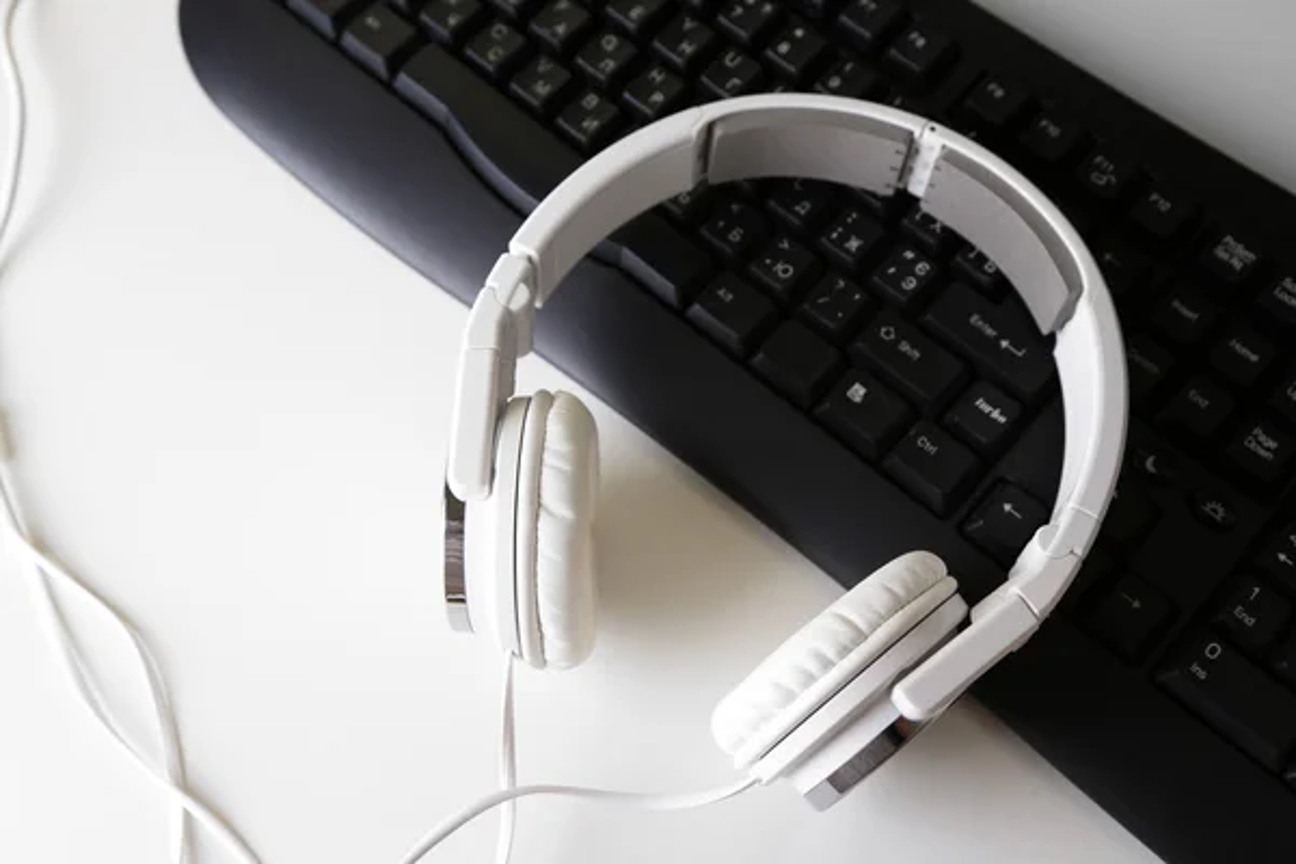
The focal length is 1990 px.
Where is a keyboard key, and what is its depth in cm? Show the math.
Position in the image: (992, 340)
Edge pixels: (938, 297), (1048, 383)
Size in the image = sqrt((1048 - 938)^2 + (383 - 297)^2) = 140 px
Real size: about 3.6 cm
Depth = focal length * real size / size in the image = 1990 * 3.6 / 140 = 51.2 cm
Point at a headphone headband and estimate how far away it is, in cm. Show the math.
Position in the image: (882, 171)
Edge pixels: (558, 191), (1122, 424)
Size in the image = sqrt((1122 - 558)^2 + (424 - 191)^2) = 610 px
Real size: about 15.1 cm
Depth = focal length * real size / size in the image = 1990 * 15.1 / 610 = 49.3 cm
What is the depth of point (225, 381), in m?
0.534
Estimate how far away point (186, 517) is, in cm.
51.7
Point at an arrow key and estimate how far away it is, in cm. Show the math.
Position in the image: (1130, 618)
Edge pixels: (1111, 649), (1150, 586)
Size in the image = sqrt((1150 - 1111)^2 + (649 - 586)^2) = 74 px
Real size: about 1.8 cm
Depth = focal length * real size / size in the image = 1990 * 1.8 / 74 = 48.4 cm
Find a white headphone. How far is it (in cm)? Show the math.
Position in the image: (899, 601)
Edge pixels: (459, 627), (1087, 251)
Size in the image = sqrt((1087 - 459)^2 + (627 - 251)^2) = 732 px
Real size: about 17.1 cm
Depth = focal length * real size / size in the image = 1990 * 17.1 / 732 = 46.5 cm
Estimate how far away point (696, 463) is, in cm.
51.6
